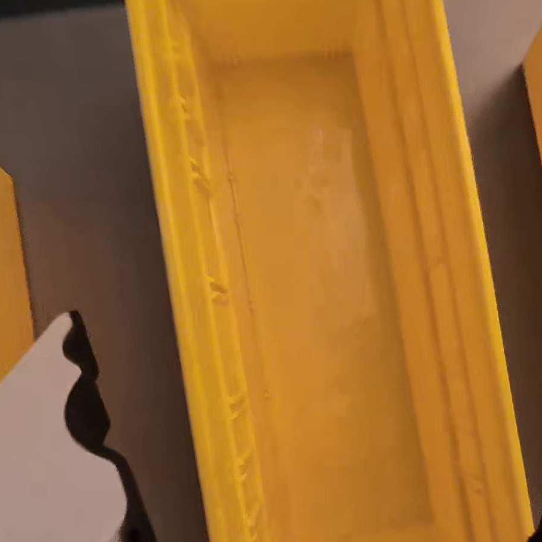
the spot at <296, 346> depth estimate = 10.1 inches
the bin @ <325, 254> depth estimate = 10.4 inches
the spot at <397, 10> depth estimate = 8.1 inches
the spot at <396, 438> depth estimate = 9.5 inches
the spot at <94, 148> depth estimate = 11.3 inches
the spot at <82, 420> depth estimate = 3.8 inches
